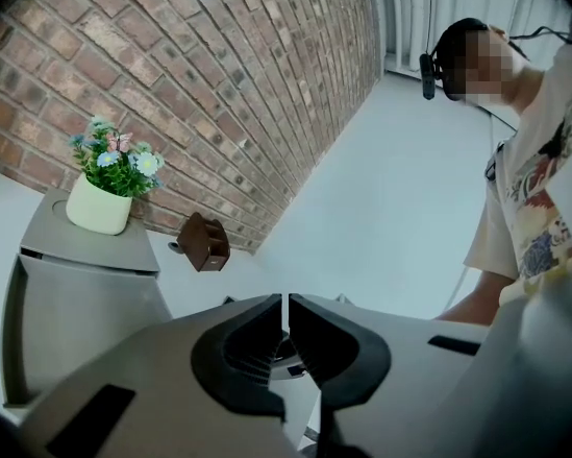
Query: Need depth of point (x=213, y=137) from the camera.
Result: 0.400 m.
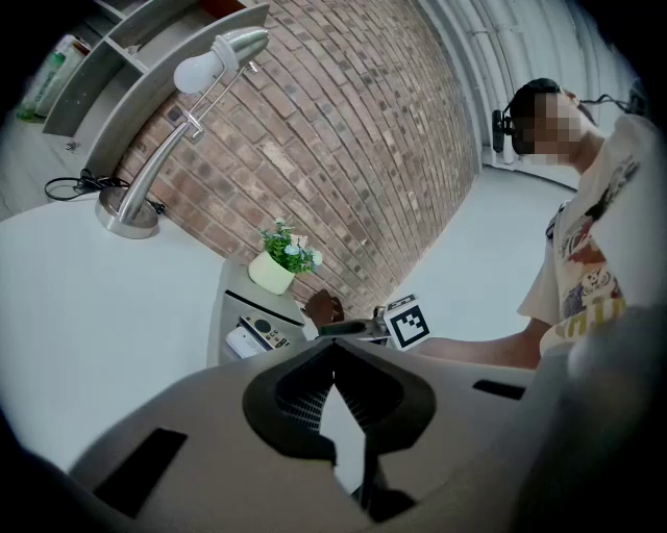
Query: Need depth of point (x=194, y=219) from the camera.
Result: 0.364 m.
